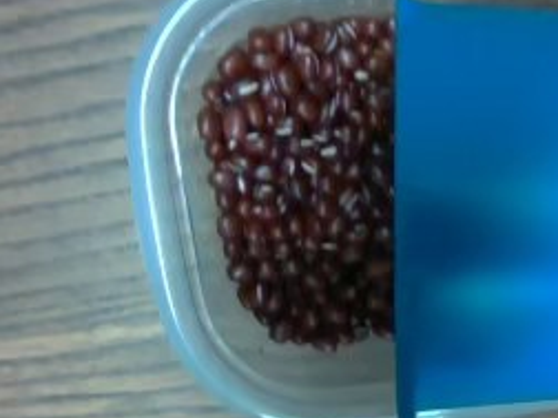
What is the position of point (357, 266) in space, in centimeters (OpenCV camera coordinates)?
(2.1, 1.5, 19.1)

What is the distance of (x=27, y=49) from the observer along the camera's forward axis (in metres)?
0.25

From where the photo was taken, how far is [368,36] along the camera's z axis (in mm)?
187

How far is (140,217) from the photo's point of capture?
0.567 feet

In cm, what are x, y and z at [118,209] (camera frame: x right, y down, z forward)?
(-4.9, 0.1, 24.7)

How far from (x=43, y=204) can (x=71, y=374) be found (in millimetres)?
56

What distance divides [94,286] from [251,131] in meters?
0.09

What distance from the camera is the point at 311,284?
0.19 m

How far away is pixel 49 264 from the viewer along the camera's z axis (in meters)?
0.25

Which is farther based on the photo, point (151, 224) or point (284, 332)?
point (284, 332)

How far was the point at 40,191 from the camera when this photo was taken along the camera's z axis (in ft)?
0.81

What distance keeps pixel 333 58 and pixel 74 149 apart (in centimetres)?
9.9

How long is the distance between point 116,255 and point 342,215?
0.296ft

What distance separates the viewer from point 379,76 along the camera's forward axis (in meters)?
0.19

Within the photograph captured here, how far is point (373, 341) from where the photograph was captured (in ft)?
0.64

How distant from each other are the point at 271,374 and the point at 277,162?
53 mm

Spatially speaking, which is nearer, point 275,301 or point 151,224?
point 151,224

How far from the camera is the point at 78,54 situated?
0.802 ft

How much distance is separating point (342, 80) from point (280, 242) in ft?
0.14

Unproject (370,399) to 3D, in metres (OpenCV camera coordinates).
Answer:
(0.023, 0.048, 0.176)
